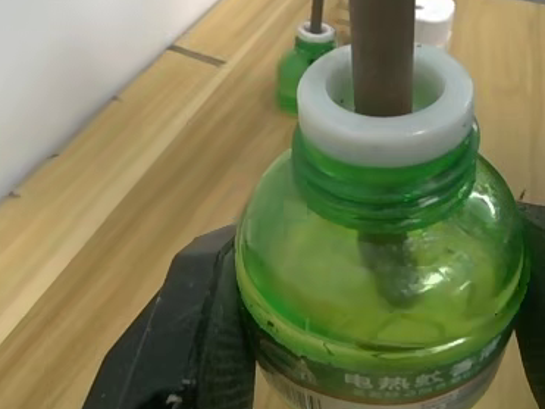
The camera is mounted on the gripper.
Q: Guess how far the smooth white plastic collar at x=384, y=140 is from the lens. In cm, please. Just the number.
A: 6.2
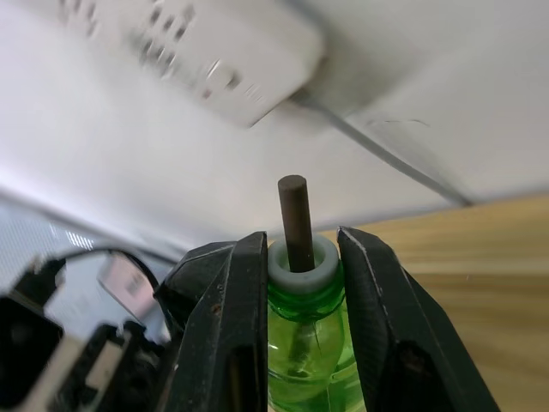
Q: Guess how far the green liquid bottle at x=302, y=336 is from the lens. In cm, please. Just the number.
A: 9.4
